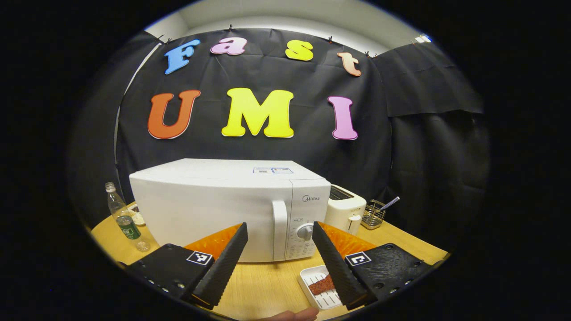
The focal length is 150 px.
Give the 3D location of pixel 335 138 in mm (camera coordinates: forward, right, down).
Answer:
(686, 264, -134)

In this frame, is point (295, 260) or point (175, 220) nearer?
point (175, 220)

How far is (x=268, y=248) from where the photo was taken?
0.739 ft

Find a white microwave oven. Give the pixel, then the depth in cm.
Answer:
(223, 207), 19.2 cm

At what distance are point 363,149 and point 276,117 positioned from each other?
0.52 m

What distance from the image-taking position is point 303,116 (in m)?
0.66

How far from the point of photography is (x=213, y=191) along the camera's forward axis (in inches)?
7.31

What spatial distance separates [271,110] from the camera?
0.63m

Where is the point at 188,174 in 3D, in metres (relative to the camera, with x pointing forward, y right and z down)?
(0.218, -0.174, 0.025)

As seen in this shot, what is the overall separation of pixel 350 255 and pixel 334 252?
14 millimetres

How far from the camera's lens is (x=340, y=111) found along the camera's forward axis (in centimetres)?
68.2

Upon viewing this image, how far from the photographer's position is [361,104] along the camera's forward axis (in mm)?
700

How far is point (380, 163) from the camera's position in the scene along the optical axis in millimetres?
719

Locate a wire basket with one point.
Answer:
[374, 215]

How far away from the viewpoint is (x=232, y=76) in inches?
22.39

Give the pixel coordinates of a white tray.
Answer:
(325,300)

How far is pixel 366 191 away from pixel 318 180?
2.253ft

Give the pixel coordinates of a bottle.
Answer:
(124, 218)

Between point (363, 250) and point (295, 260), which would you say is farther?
point (295, 260)

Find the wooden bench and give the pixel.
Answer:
(263, 285)

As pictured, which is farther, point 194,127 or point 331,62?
point 331,62

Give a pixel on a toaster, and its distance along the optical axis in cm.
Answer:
(346, 213), 29.1 cm

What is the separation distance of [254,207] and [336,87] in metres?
0.82
